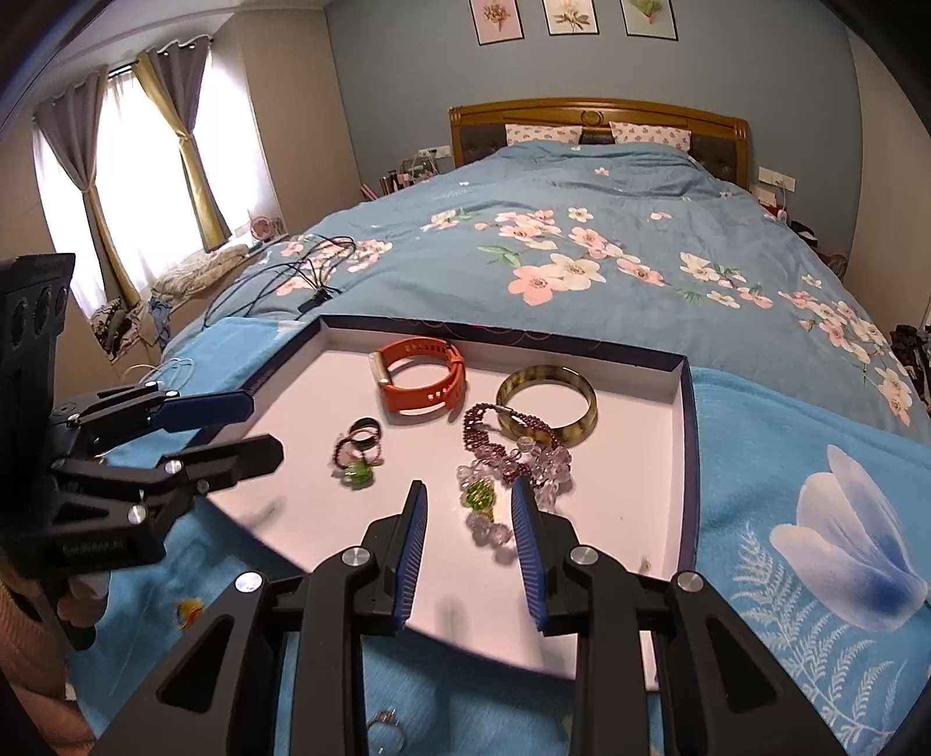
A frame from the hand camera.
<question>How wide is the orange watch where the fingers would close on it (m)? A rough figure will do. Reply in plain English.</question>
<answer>Best guess: 0.06 m.</answer>
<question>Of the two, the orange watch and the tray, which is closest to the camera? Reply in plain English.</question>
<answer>It looks like the tray is nearer.</answer>
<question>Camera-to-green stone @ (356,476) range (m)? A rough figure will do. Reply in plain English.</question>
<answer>It's roughly 0.19 m from the lens.</answer>
